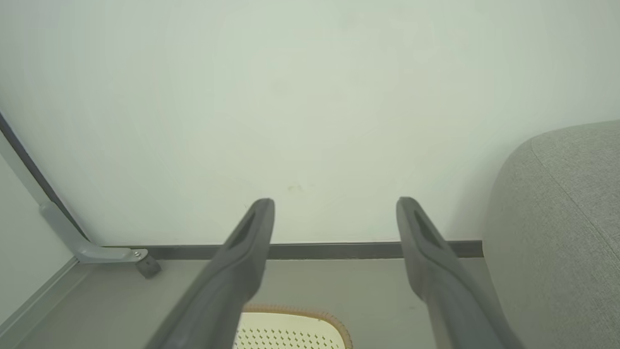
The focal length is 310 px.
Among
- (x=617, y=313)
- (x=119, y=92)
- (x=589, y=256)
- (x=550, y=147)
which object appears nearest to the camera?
(x=617, y=313)

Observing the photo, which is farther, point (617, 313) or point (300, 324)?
point (300, 324)

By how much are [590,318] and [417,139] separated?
373mm

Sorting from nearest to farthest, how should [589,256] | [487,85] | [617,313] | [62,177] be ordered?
[617,313] < [589,256] < [487,85] < [62,177]

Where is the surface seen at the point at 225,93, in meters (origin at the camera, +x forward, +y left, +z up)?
(0.604, 0.151, 0.148)

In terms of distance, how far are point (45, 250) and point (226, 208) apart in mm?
495

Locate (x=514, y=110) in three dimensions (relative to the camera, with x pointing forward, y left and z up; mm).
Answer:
(463, -325, 103)

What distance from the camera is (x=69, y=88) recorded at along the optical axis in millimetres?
697

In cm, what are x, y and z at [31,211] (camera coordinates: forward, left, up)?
(81.9, 68.1, -9.2)

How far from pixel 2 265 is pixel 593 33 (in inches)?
47.77

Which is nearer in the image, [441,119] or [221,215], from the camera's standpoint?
[441,119]

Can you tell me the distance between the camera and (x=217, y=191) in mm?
735

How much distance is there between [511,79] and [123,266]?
1055mm

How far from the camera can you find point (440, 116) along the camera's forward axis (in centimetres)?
50.6

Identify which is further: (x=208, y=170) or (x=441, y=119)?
(x=208, y=170)

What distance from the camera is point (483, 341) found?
0.181ft

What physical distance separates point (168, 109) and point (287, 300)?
0.463 metres

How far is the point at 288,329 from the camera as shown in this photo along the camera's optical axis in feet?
1.614

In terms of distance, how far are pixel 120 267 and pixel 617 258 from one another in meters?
1.090

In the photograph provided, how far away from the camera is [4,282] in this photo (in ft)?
2.447

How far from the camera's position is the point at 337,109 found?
556 mm

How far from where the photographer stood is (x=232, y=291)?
0.076 meters

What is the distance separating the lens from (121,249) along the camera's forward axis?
88.9 cm
